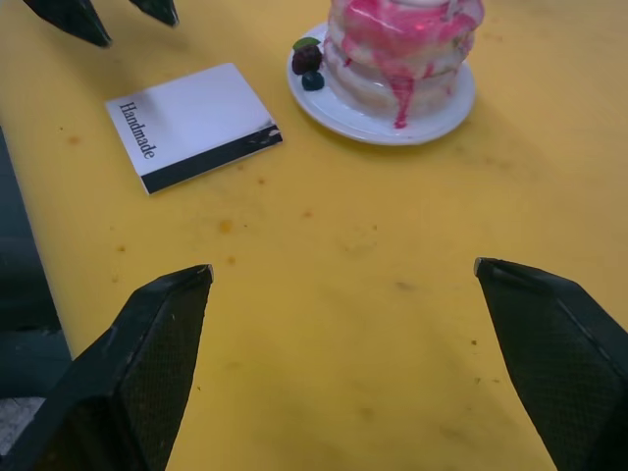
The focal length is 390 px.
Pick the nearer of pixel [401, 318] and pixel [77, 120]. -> Pixel [401, 318]
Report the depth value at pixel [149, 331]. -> About 6.7 centimetres
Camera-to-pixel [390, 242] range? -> About 19.7 centimetres
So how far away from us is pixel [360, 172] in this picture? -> About 22.1 centimetres
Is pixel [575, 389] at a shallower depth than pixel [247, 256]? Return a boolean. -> True
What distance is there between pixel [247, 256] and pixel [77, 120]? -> About 14.2 centimetres
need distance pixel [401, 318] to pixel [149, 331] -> About 13.3 centimetres
